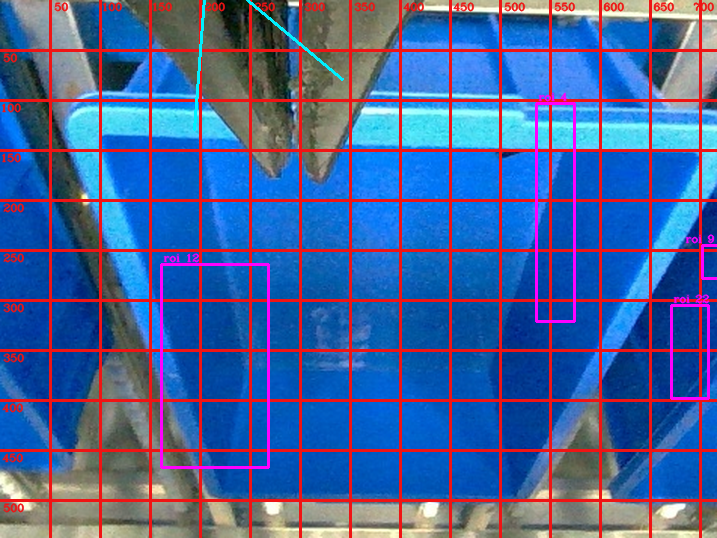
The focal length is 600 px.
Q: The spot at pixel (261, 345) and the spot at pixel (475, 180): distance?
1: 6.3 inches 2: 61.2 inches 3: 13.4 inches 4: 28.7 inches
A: 3: 13.4 inches
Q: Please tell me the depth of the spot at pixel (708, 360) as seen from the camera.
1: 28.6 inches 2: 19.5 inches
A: 2: 19.5 inches
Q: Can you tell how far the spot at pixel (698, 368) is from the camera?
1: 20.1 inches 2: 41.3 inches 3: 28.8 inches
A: 1: 20.1 inches
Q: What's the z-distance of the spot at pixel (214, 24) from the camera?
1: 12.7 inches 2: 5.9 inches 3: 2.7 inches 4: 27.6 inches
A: 3: 2.7 inches
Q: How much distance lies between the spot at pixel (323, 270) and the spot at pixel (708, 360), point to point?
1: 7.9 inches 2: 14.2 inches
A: 2: 14.2 inches
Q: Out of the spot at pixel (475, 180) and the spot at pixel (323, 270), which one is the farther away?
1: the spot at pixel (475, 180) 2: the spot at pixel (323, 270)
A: 2: the spot at pixel (323, 270)
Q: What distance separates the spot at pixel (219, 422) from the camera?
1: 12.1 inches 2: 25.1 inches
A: 2: 25.1 inches
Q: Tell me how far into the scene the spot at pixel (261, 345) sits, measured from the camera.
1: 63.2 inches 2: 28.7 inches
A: 2: 28.7 inches
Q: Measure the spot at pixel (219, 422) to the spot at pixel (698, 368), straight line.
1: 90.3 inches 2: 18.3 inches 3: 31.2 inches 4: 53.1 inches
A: 2: 18.3 inches
